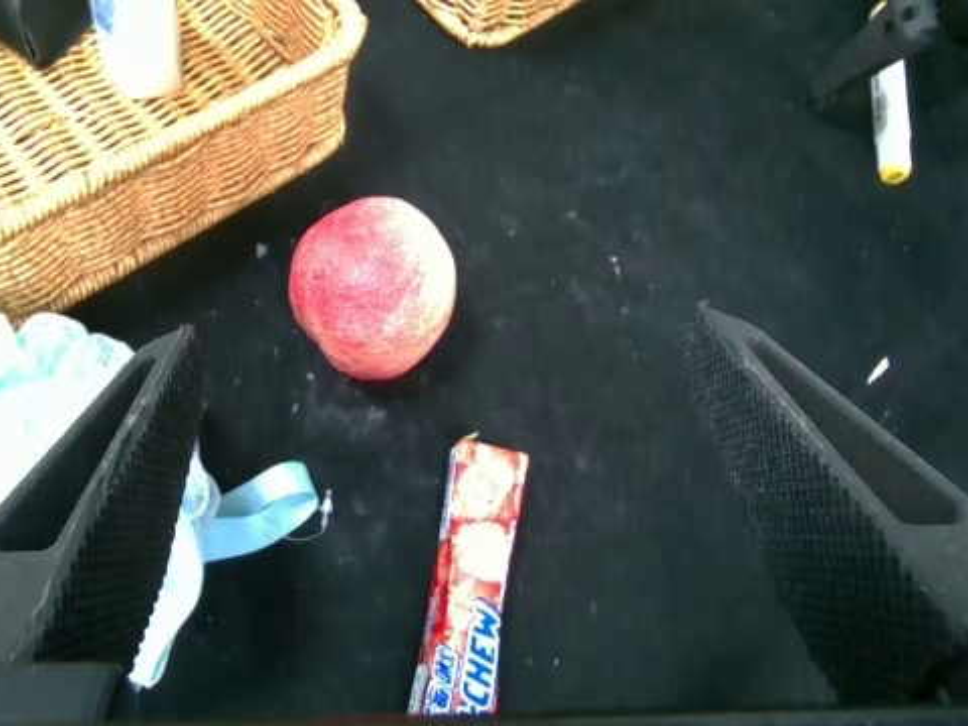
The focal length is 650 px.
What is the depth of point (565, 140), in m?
0.362
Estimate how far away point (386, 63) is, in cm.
36.1
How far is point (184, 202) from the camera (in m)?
0.276
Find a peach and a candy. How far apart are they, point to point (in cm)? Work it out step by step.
Peach: pixel (372, 287), depth: about 23.3 cm
Candy: pixel (468, 585), depth: about 24.3 cm
Difference in the image plane: about 11.6 cm
Depth difference = 24.3 - 23.3 = 1.0 cm
Distance = sqrt(difference in the image plane^2 + depth difference^2) = sqrt(11.6^2 + 1.0^2) = 11.6 cm
